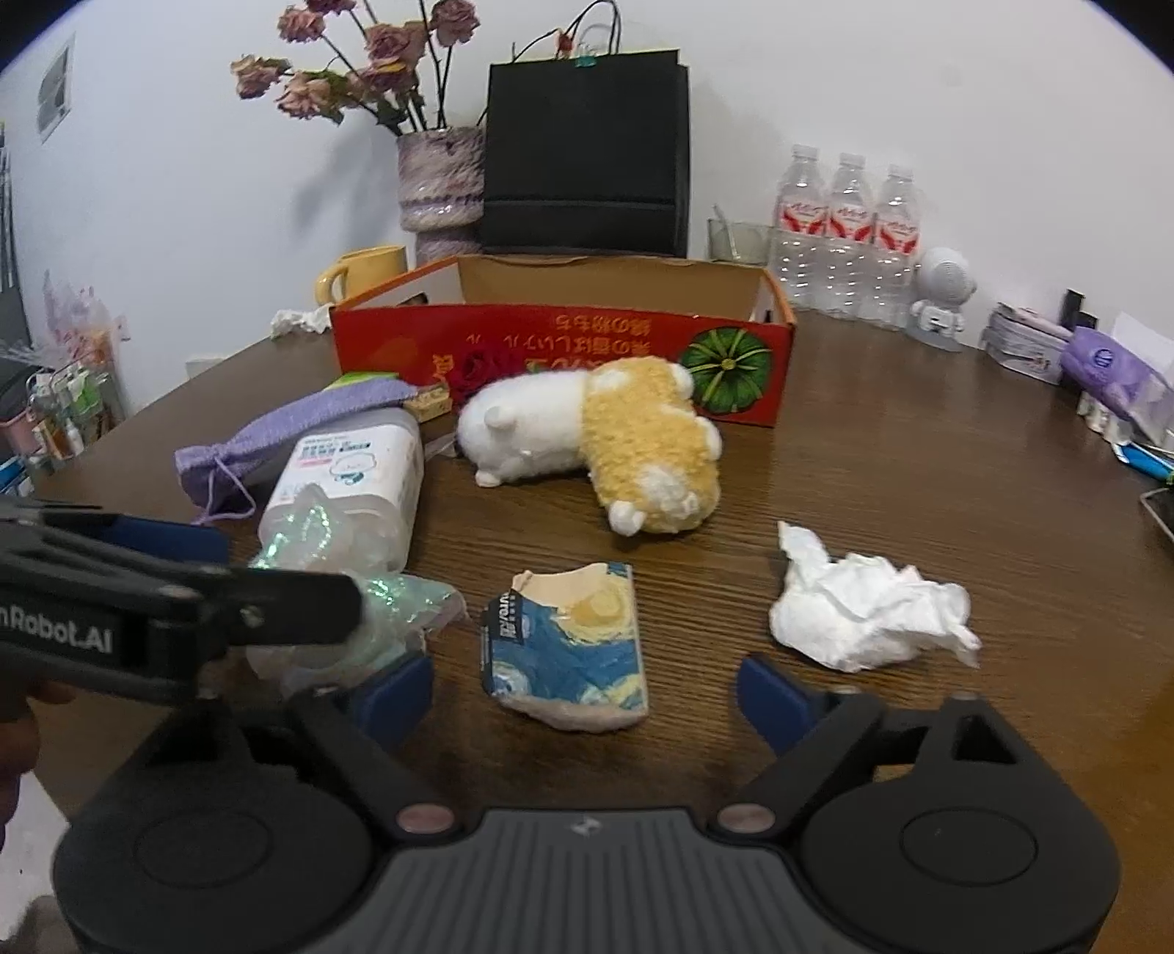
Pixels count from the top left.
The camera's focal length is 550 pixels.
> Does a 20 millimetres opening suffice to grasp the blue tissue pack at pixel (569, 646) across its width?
no
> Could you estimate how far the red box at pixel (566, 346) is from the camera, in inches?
I'd say 13.1 inches.
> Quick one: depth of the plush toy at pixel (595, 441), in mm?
243 millimetres or so.
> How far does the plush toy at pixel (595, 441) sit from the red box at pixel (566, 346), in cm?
It's about 12.1 centimetres.
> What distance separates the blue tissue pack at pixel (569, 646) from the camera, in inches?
Maybe 6.5 inches.
